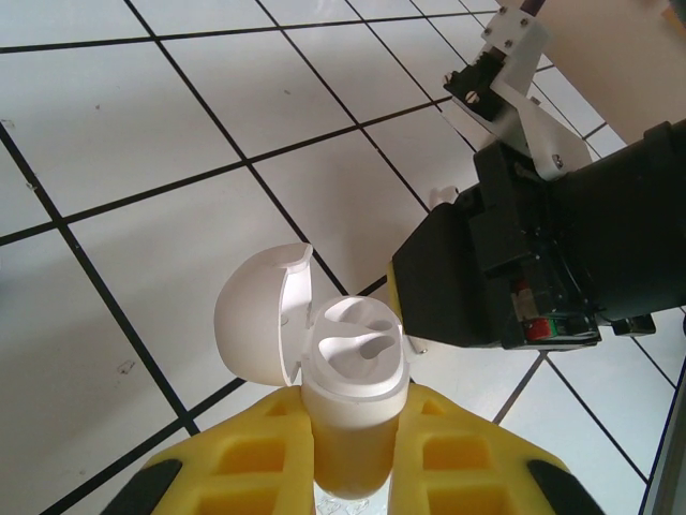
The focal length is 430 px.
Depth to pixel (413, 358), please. It's 23.0 cm away.
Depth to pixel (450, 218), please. It's 17.3 cm away.
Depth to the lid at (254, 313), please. It's 7.2 cm away.
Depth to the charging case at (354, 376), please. It's 7.8 cm away.
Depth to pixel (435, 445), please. It's 6.8 cm away.
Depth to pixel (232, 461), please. It's 6.6 cm away.
